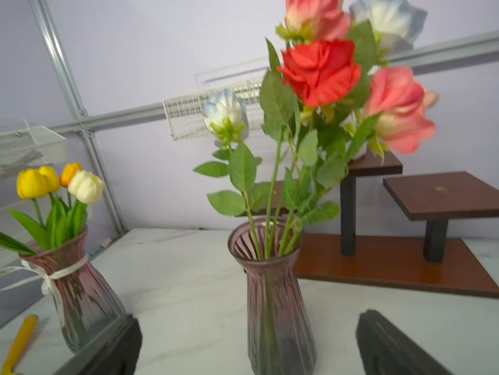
finger-to-topmost rose at 313,10 gap ... 28.5 cm.
